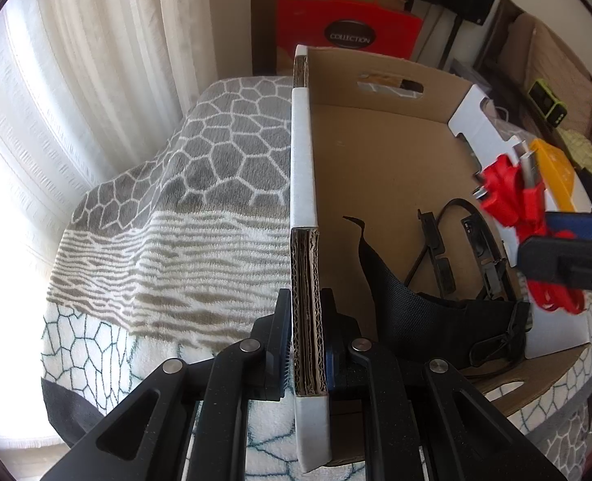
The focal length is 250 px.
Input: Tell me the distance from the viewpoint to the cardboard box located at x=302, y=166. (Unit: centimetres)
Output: 10.0
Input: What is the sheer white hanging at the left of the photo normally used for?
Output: It is a curtain, normally used to cover a window and soften the light.
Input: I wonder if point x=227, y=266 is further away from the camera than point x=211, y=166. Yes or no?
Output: no
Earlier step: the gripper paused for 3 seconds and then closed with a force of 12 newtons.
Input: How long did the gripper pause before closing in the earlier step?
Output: 3 seconds
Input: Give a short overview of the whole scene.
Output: An open cardboard container with black straps and buckles inside sits on a patterned grey and white cloth. Dark gripper fingers reach in from the bottom, around the container's near edge. A pale curtain hangs on the left, and a red item stands in the background.
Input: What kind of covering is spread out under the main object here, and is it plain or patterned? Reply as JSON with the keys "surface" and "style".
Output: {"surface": "fabric", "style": "patterned"}
